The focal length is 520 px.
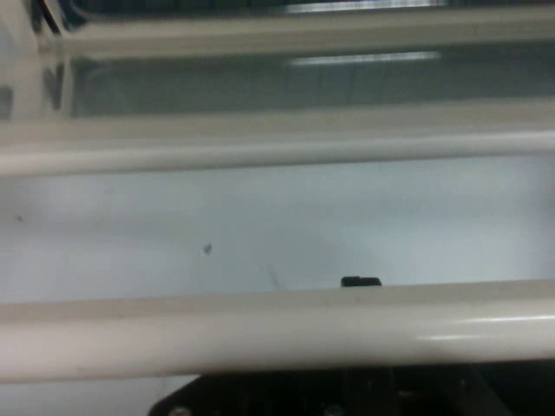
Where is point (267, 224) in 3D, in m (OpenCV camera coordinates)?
(-0.007, 0.010, 0.325)

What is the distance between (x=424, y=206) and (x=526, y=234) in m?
0.062

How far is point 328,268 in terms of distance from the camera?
1.021ft

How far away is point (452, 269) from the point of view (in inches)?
12.20

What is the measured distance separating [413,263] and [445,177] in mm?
65

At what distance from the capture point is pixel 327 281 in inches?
12.11

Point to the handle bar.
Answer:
(277, 333)

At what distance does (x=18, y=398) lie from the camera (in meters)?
0.276

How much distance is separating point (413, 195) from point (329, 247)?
65 mm

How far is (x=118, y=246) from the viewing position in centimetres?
31.9

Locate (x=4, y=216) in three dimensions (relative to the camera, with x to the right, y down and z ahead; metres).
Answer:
(-0.169, 0.005, 0.327)

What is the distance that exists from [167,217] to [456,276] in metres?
0.177

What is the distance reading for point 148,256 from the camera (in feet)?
1.037

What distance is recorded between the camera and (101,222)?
32.6 centimetres

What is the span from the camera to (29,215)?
1.076ft
